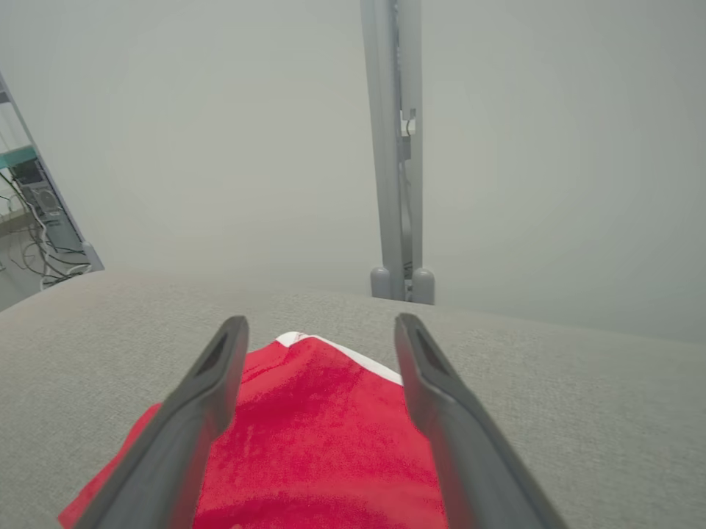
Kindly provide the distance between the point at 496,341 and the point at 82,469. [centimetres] approx. 30.5 centimetres
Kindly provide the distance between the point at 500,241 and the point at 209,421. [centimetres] approx. 57.4 centimetres
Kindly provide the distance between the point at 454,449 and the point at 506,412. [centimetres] approx. 18.2 centimetres
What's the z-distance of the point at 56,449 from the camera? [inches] approx. 8.5 inches
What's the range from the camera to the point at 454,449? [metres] approx. 0.067 metres
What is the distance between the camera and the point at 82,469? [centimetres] approx. 20.1 centimetres
